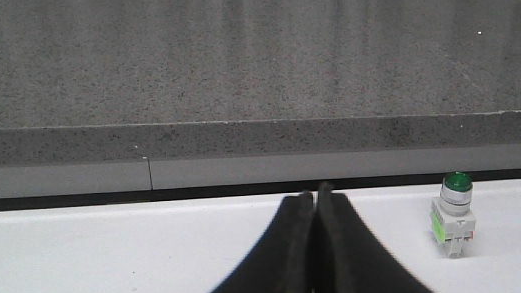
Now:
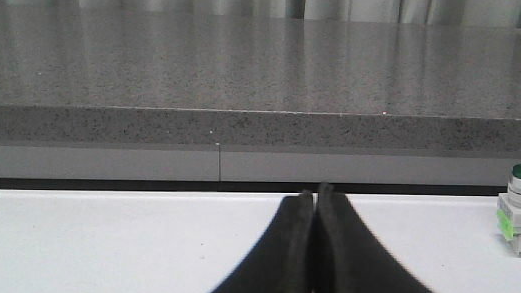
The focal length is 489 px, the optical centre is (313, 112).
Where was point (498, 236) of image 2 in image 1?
[431, 234]
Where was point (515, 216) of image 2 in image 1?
[447, 224]
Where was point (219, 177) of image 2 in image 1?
[148, 186]
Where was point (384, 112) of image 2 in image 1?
[320, 114]
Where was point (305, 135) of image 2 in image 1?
[238, 143]
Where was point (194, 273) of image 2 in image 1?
out of view
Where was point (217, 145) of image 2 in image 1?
[144, 158]
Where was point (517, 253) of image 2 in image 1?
[449, 254]
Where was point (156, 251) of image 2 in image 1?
[85, 286]
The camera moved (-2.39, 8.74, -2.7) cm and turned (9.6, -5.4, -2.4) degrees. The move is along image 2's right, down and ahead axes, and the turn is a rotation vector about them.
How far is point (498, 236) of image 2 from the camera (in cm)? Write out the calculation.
Match in image 1: (431, 234)
Lens distortion: small
Without the rotation = (431, 234) rotated by (-9.6, 5.4, 2.4) degrees = (482, 337)
Disparity in y = 337 − 236 = 101 px
Pixels from centre = 337 − 112 = 225 px
Depth = (focal length × move down − pixels from centre × move ahead) / disparity = (489 × 8.74 − 225 × (-2.7)) / 101 = (4273.86 − (-607.5)) / 101 = 4881.36 / 101 = 48.3 cm
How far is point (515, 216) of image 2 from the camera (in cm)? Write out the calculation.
Match in image 1: (447, 224)
Lens distortion: small
Without the rotation = (447, 224) rotated by (-9.6, 5.4, 2.4) degrees = (500, 327)
Disparity in y = 327 − 216 = 111 px
Pixels from centre = 327 − 112 = 215 px
Depth = (focal length × move down − pixels from centre × move ahead) / disparity = (489 × 8.74 − 215 × (-2.7)) / 111 = (4273.86 − (-580.5)) / 111 = 4854.36 / 111 = 43.7 cm
